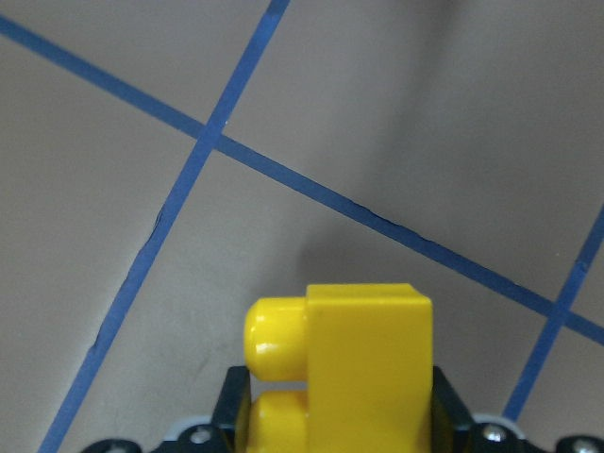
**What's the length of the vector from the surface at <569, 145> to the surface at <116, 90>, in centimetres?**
27.9cm

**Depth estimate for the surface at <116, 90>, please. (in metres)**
0.261m

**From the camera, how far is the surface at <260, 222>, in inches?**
10.3in

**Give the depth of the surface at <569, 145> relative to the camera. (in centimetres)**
27.1cm

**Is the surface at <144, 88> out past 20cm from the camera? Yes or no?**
yes

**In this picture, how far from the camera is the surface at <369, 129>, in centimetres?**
26.6cm

